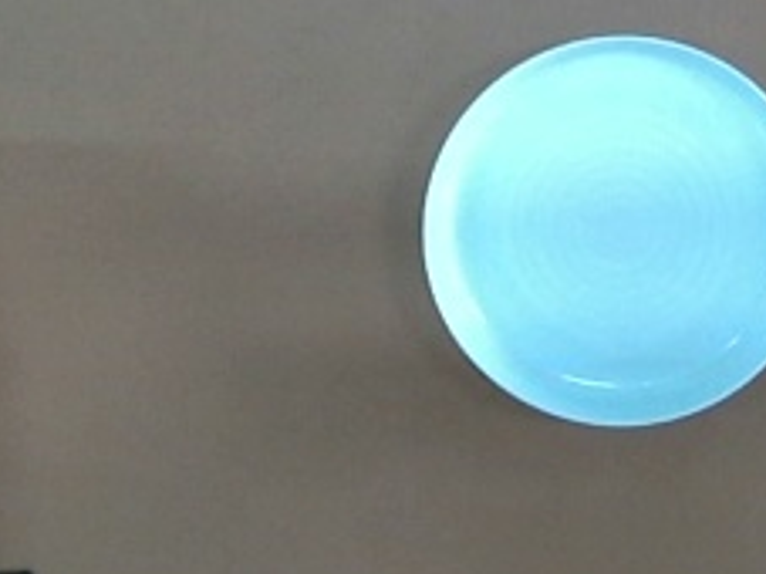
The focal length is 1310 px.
[INFO] lens-to-light blue plate distance: 61.4 cm
[INFO] the light blue plate real width: 18.2 cm
